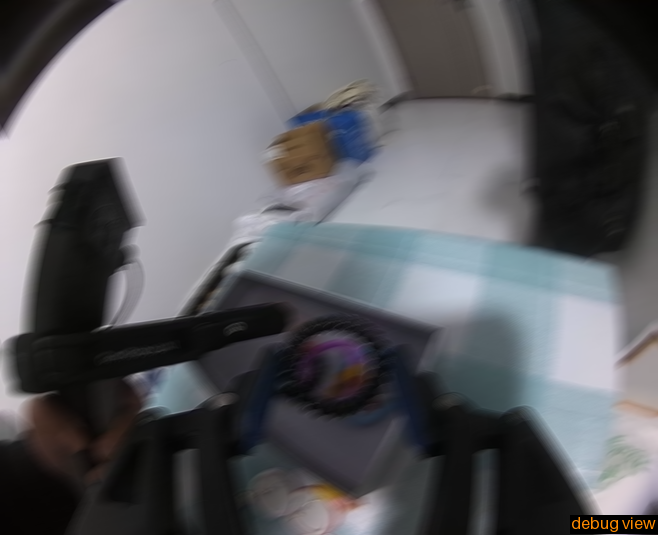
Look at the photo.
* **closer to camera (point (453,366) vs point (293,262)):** point (453,366)
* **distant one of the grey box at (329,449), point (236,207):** point (236,207)
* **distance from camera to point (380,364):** 11.4 cm
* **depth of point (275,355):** 10.6 cm
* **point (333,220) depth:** 105.1 cm
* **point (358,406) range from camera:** 10.7 cm
